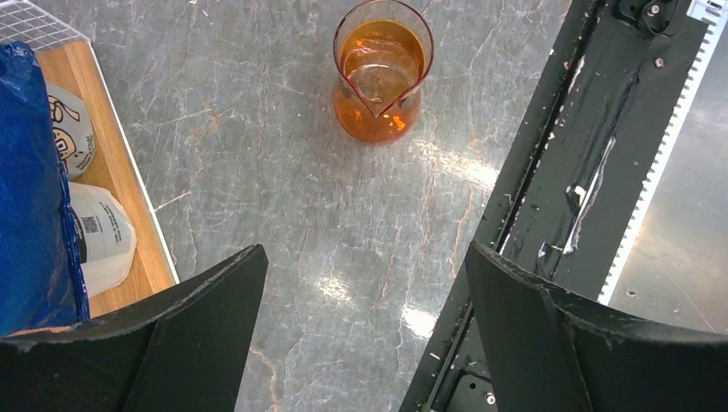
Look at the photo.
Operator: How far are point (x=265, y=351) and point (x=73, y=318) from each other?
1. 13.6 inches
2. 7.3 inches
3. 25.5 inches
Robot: 2
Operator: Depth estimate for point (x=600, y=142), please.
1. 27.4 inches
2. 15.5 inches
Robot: 2
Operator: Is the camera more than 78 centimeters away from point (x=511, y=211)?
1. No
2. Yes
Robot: 1
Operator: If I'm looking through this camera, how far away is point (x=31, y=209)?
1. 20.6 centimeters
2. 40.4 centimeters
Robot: 1
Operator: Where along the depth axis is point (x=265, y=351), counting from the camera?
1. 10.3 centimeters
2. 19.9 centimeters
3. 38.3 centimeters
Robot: 3
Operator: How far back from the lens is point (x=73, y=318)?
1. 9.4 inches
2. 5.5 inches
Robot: 1
